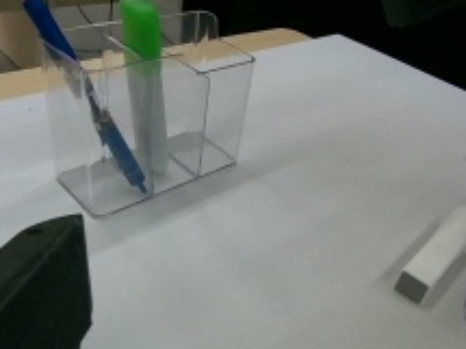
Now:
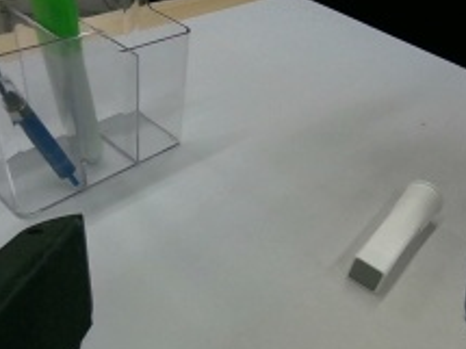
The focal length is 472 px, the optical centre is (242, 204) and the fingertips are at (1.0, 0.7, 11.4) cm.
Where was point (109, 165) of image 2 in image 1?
[172, 178]
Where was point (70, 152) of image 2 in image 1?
[142, 163]
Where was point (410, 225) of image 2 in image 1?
[455, 244]
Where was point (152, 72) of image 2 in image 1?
[219, 96]
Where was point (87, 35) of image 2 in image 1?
[166, 60]
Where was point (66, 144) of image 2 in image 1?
[138, 155]
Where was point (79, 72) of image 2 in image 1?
[157, 92]
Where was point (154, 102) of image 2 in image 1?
[216, 125]
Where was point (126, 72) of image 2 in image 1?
[197, 94]
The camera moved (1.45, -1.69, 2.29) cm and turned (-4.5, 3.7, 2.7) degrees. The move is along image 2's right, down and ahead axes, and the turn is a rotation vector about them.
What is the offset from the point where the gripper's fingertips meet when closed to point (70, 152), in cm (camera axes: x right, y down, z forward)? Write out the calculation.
Match in image 1: (142, 163)
Lens distortion: small
Corrected for the turn = (142, 163) rotated by (4.5, -3.7, -2.7) degrees = (106, 130)
Shift in x = 106 − 70 = 36 px
Pixels from centre = 106 − 242 = -136 px
Depth = (focal length × move right − pixels from centre × move ahead) ÷ shift = (472 × 1.45 − (-136) × 2.29) ÷ 36 = (684.4 − (-311.44)) ÷ 36 = 995.84 ÷ 36 = 27.7 cm
Right of the camera = (x − centre x) × depth ÷ focal length = (70 − 242) × 27.7 ÷ 472 = -10.1 cm
Down from the camera = (y − centre y) × depth ÷ focal length = (152 − 204) × 27.7 ÷ 472 = -3.1 cm
Offset = (right, down, depth) − fingertips = (-10.1, -3.1, 27.7) − (1.0, 0.7, 11.4) = (-11.1, -3.8, 16.3) cm
Is that point where the fingertips would close? no
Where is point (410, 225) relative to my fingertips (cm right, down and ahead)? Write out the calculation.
Match in image 1: (455, 244)
Lens distortion: small
Corrected for the turn = (455, 244) rotated by (4.5, -3.7, -2.7) degrees = (420, 197)
Shift in y = 197 − 225 = -28 px
Pixels from centre = 197 − 204 = -7 px
Depth = (focal length × move down − pixels from centre × move ahead) ÷ shift = (472 × (-1.69) − (-7) × 2.29) ÷ (-28) = (-797.68 − (-16.03)) ÷ (-28) = -781.65 ÷ (-28) = 27.9 cm
Right of the camera = (x − centre x) × depth ÷ focal length = (410 − 242) × 27.9 ÷ 472 = 9.9 cm
Down from the camera = (y − centre y) × depth ÷ focal length = (225 − 204) × 27.9 ÷ 472 = 1.2 cm
Offset = (right, down, depth) − fingertips = (9.9, 1.2, 27.9) − (1.0, 0.7, 11.4) = (8.9, 0.5, 16.5) cm
Is that point where the fingertips would close? no
